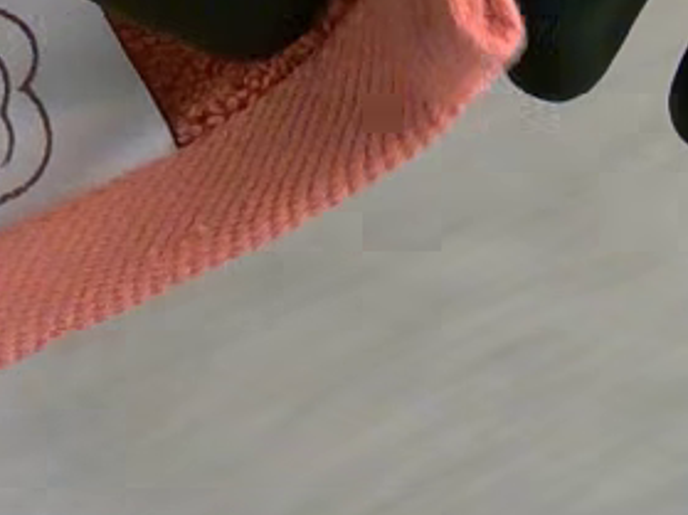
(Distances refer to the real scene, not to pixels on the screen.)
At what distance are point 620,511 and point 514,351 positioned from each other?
0.119m

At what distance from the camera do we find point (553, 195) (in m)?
0.541

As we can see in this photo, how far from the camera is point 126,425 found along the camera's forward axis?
0.560 meters

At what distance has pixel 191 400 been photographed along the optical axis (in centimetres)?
55.8

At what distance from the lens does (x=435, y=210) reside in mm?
540

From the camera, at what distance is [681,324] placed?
56.1 centimetres

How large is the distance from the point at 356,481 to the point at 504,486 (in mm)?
86

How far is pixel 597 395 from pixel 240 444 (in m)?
0.205

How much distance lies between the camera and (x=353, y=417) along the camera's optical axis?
564 mm

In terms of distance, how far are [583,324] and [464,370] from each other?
2.87 inches

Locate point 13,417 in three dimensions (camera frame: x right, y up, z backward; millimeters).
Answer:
(-176, -84, -556)

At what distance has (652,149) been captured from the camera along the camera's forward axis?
0.537 m

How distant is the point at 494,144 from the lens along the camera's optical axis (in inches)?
20.98

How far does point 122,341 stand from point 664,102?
32.8 cm

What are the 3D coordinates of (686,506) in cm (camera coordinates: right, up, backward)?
(20.5, -14.8, -58.5)

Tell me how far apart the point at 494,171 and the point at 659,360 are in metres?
0.150

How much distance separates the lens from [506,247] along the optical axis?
1.792 feet

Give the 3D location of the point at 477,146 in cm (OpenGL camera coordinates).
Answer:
(7.4, 6.2, -53.3)
